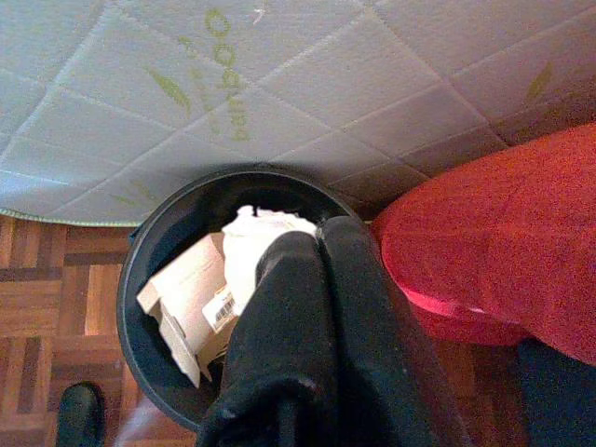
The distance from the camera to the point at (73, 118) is 0.306 m.
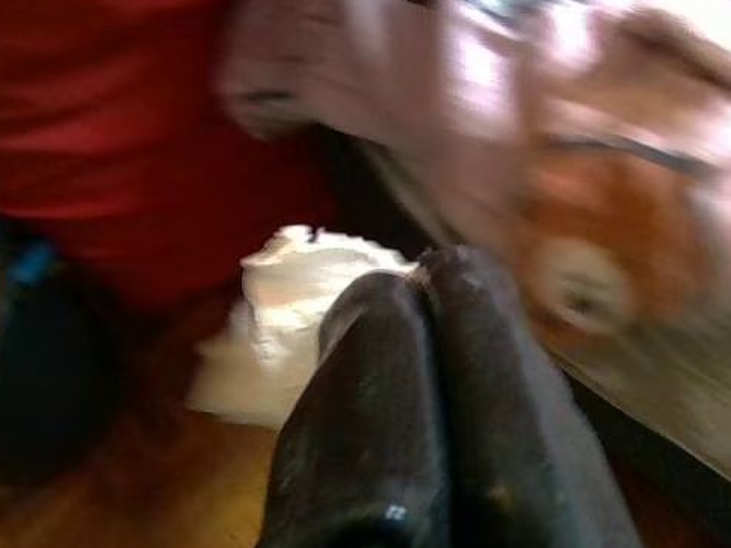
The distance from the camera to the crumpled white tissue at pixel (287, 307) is 0.121 m.
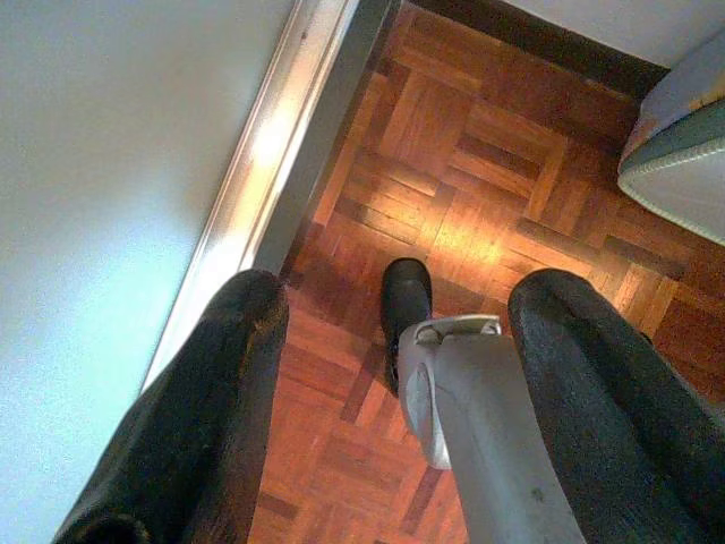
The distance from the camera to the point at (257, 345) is 0.075 m.
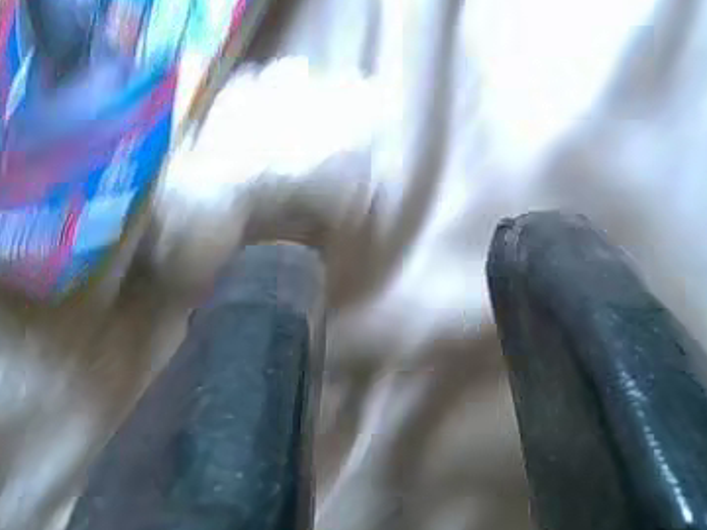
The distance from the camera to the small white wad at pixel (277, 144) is 0.260 m.
